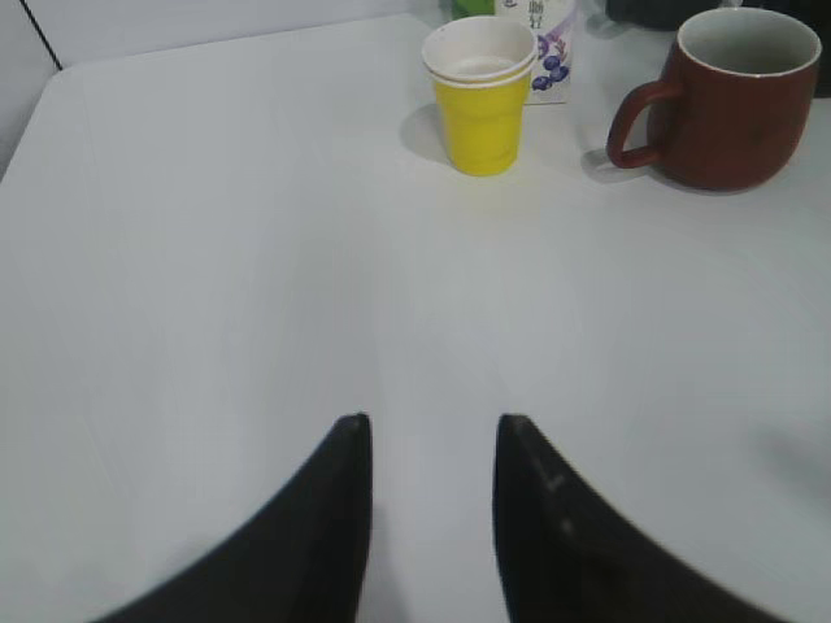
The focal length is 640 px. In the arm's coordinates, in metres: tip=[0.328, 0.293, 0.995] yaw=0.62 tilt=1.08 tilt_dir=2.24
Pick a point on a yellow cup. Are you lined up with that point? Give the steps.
Yellow cup: at (482, 95)
Where the gripper would land if it went straight down: below the picture
Gap right in the picture ≈ 0.026 m
Gap up in the picture ≈ 0.286 m
Picture right, in the arm's axes = (cos(yaw), sin(yaw)) = (cos(0.62), sin(0.62)) = (0.814, 0.581)
Picture up, in the arm's axes = (-sin(yaw), cos(yaw)) = (-0.581, 0.814)
Move = gap right * picture right + gap up * picture up = 0.026 * (0.814, 0.581) + 0.286 * (-0.581, 0.814) = (-0.145, 0.248) m
New position = tip + move = (0.328, 0.293) + (-0.145, 0.248) = (0.183, 0.541) m
Distance to move = sqrt((-0.145)^2 + 0.248^2) = 0.287 m
Lined up (within 0.02 m)? 0.287 >= 0.02, so no
